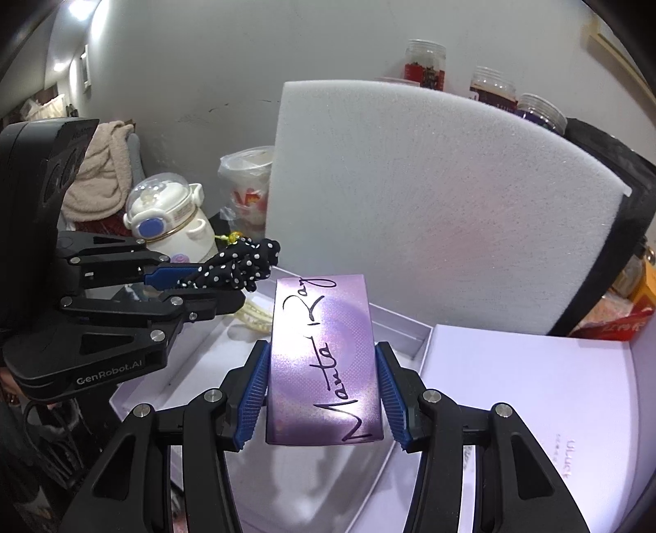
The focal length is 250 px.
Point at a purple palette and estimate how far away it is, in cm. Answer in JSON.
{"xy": [324, 400], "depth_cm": 9.9}
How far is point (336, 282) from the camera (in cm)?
13.7
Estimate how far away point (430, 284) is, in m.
0.213
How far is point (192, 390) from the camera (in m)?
0.219
